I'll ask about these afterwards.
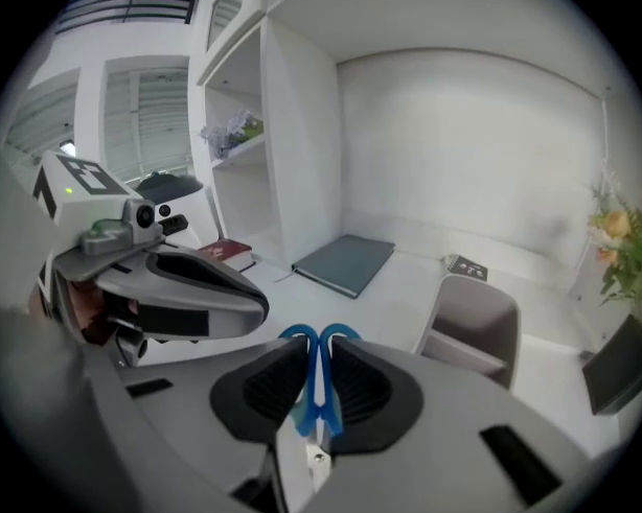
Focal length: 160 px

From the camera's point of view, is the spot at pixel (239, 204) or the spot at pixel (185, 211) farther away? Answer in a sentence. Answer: I think the spot at pixel (185, 211).
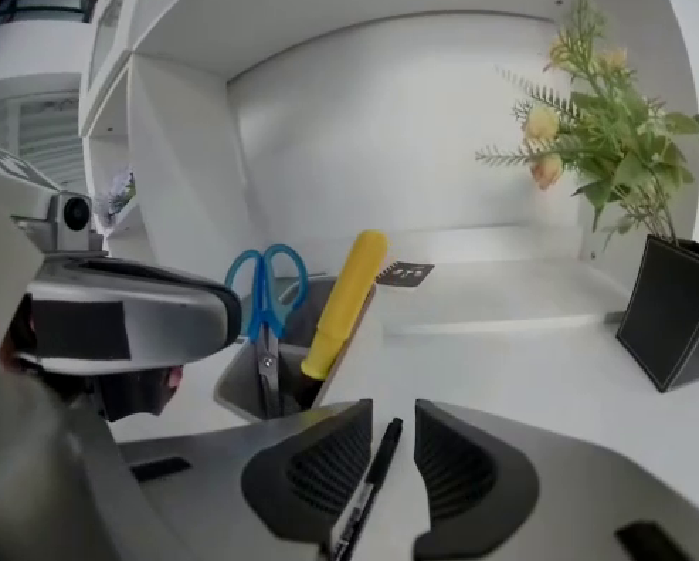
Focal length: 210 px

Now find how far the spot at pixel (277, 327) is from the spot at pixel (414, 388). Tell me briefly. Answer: 0.125 m or so.
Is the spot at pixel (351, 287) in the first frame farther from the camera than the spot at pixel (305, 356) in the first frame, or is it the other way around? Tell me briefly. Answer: the spot at pixel (351, 287) in the first frame
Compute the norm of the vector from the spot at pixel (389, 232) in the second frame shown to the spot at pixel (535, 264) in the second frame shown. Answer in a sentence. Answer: I'd say 0.288 m.
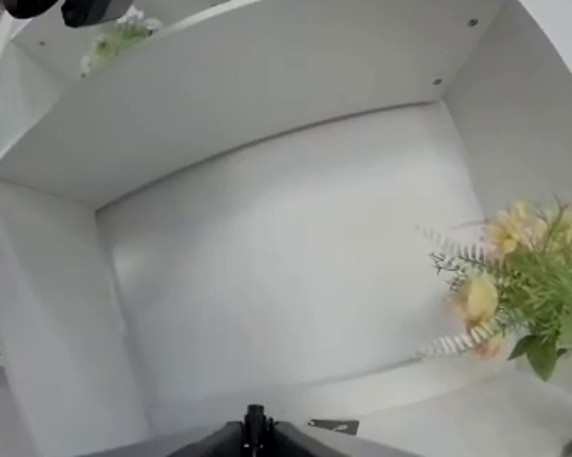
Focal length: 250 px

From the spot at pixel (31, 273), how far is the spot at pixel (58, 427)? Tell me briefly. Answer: ~0.224 m
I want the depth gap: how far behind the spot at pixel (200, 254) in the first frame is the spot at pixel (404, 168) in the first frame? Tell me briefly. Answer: Roughly 0.212 m.
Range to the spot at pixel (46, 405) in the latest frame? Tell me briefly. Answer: Maybe 0.193 m.
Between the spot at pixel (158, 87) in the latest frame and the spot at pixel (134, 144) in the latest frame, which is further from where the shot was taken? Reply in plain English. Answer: Looks like the spot at pixel (134, 144) in the latest frame.
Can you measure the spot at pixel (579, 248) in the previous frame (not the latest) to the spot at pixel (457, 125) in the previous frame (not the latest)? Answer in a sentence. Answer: That's roughly 0.335 m.
